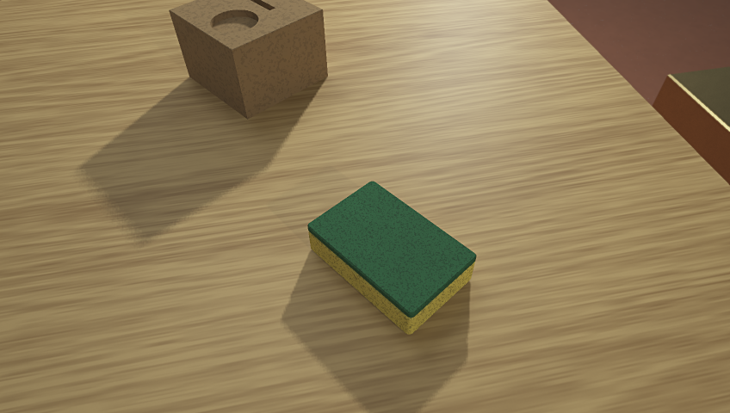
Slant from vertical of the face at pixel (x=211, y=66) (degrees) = 0
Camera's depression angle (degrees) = 47
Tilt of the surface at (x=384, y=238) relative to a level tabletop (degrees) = 0
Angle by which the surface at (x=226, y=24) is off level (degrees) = 0
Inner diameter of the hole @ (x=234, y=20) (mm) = 46
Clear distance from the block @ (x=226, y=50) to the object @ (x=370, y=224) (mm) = 169
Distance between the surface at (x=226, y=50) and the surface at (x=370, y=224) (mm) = 217
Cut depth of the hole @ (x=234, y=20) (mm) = 7
